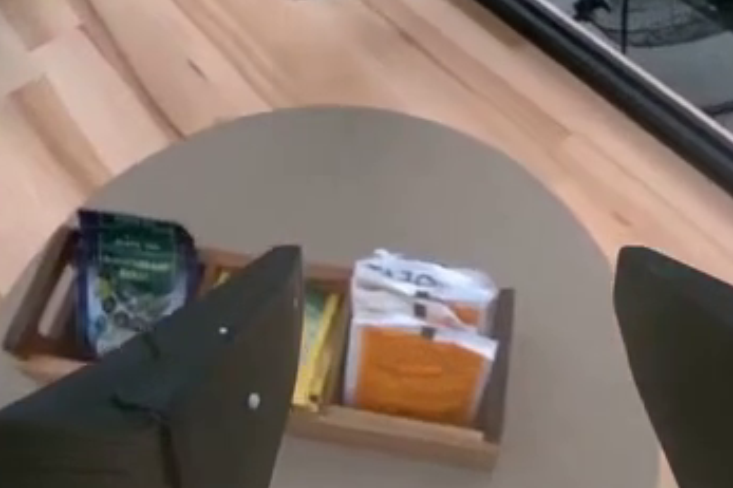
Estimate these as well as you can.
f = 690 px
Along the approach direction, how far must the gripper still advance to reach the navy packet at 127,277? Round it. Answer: 22cm.
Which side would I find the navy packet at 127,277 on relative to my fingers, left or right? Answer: Left.
